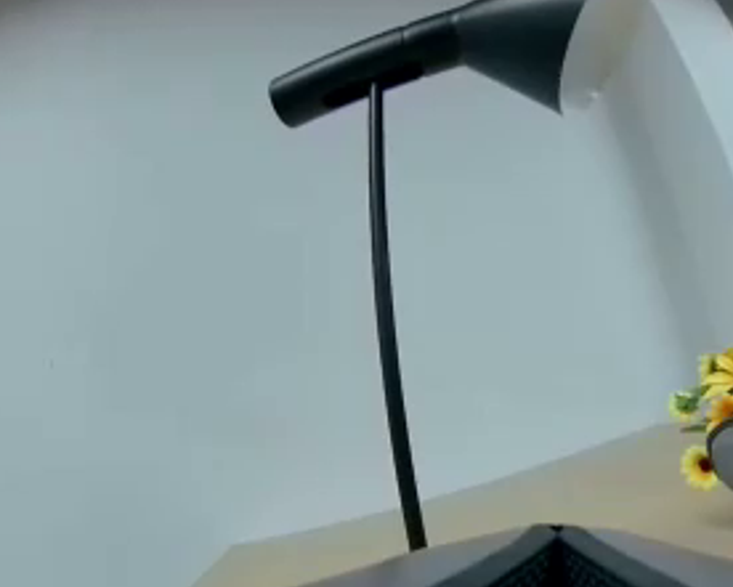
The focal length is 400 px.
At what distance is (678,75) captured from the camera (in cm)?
88.6

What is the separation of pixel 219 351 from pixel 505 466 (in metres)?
0.63

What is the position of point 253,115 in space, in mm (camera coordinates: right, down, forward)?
(-287, -415, 998)

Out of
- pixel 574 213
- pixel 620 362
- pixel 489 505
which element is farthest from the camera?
pixel 574 213

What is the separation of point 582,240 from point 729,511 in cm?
80.2

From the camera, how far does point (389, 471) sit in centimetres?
77.7

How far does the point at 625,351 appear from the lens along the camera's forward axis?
0.83m

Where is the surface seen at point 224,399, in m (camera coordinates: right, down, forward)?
(-0.282, 0.197, 0.820)

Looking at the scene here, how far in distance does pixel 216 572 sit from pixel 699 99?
1.55 metres

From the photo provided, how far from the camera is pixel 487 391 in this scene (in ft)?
2.68

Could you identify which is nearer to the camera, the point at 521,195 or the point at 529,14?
the point at 529,14

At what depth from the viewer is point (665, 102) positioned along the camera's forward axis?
0.94 metres

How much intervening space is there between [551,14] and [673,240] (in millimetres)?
1036

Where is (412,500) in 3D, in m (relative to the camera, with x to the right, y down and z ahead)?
(0.020, 0.124, 0.229)

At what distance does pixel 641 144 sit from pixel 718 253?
44.3cm

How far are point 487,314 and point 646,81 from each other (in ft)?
3.22

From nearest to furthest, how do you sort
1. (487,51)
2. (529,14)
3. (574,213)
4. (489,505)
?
(529,14) < (487,51) < (489,505) < (574,213)

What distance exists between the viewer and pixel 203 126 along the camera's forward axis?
0.99m

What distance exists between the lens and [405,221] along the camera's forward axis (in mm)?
923

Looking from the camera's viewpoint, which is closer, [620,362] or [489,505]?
[489,505]

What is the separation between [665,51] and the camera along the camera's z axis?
92.3 centimetres

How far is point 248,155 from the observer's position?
3.169ft

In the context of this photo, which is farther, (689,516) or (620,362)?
(620,362)
